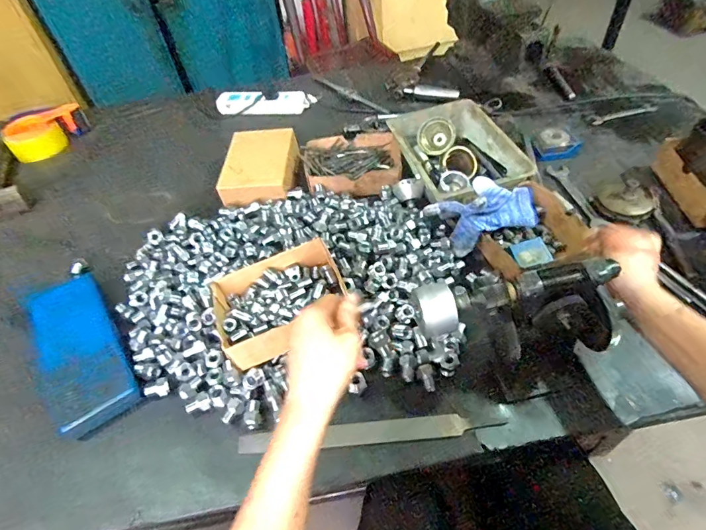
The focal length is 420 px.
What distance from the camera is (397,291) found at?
572mm

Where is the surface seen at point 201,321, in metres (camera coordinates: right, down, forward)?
(-0.201, 0.075, 0.550)

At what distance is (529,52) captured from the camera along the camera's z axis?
0.92m

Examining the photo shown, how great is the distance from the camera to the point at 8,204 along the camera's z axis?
30.61 inches

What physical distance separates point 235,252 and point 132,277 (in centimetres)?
16.0

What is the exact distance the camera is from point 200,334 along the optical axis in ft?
1.82

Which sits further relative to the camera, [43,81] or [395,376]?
[43,81]

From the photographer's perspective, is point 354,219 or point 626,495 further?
point 626,495

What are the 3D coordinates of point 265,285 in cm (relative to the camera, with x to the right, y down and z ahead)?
(-11.5, 2.7, 55.1)

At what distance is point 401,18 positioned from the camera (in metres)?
1.97

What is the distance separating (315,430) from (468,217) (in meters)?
0.41

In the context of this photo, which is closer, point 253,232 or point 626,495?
point 253,232

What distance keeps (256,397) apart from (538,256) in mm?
424

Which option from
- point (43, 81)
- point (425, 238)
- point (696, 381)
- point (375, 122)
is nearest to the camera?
point (696, 381)

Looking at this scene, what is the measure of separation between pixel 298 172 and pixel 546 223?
1.438 feet

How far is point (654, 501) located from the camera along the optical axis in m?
0.95

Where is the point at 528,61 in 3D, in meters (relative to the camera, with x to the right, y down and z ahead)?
(0.393, -0.454, 0.932)

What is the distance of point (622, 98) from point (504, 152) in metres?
0.39

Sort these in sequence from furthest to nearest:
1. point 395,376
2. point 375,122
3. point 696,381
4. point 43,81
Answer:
point 43,81
point 375,122
point 395,376
point 696,381

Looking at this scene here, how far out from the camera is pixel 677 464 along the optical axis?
95.5 cm

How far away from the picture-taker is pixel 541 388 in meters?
0.48

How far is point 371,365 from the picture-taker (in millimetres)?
511

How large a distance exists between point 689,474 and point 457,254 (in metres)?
0.84
